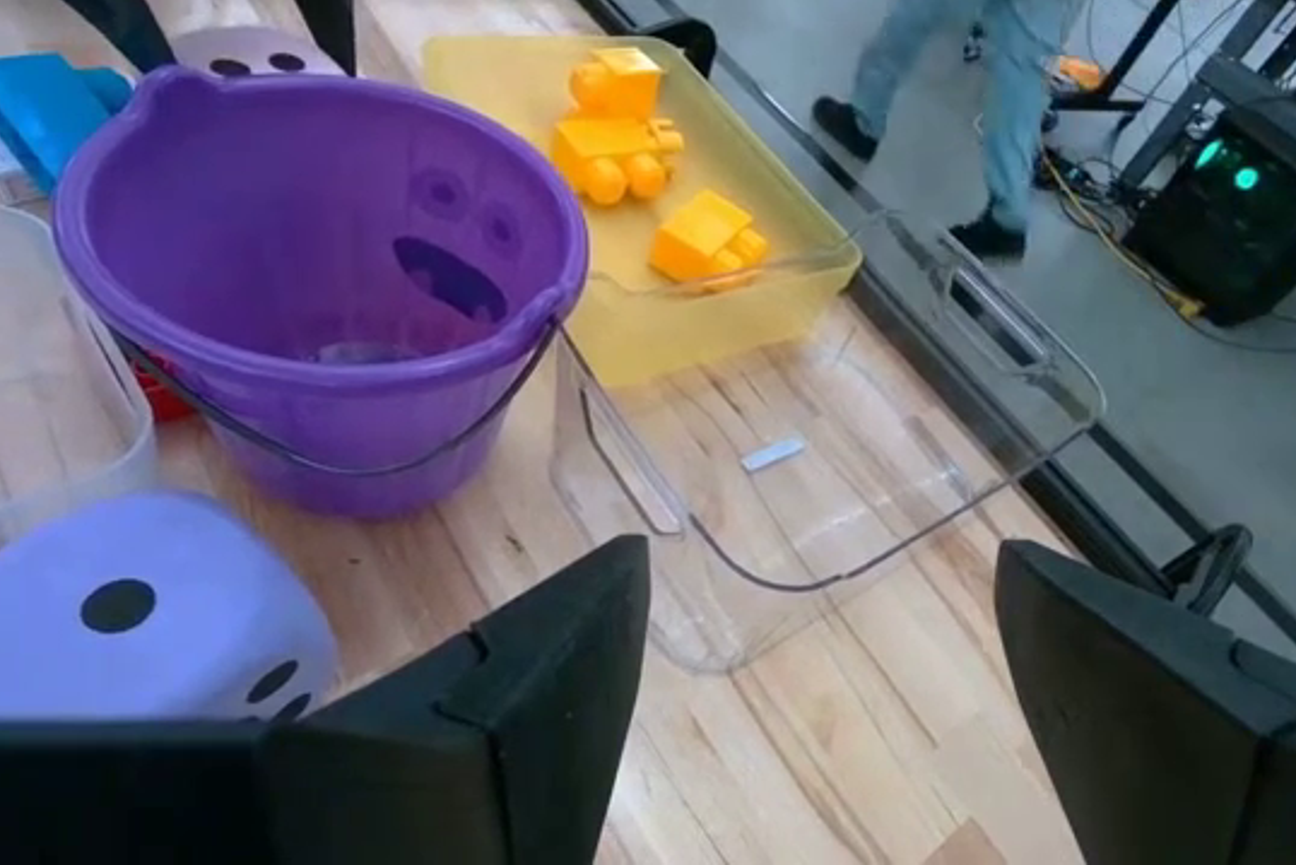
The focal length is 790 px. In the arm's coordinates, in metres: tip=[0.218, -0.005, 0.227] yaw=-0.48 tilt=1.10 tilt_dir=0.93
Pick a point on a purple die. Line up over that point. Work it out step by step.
Purple die: at (138, 630)
Going straight down, the gripper lands: below the image
Gap right in the image ~ -0.146 m
Gap up in the image ~ 0.047 m
Image right, in the arm's axes = (cos(yaw), sin(yaw)) = (cos(-0.48), sin(-0.48)) = (0.887, -0.462)
Image up, in the arm's axes = (-sin(yaw), cos(yaw)) = (0.462, 0.887)
Move = gap right * image right + gap up * image up = -0.146 * (0.887, -0.462) + 0.047 * (0.462, 0.887) = (-0.108, 0.109) m
Target = tip + move = (0.218, -0.005) + (-0.108, 0.109) = (0.110, 0.104) m
Length of the move = sqrt((-0.108)**2 + 0.109**2) = 0.153 m
Lined up already (within 0.02 m)? 0.153 >= 0.02, so no
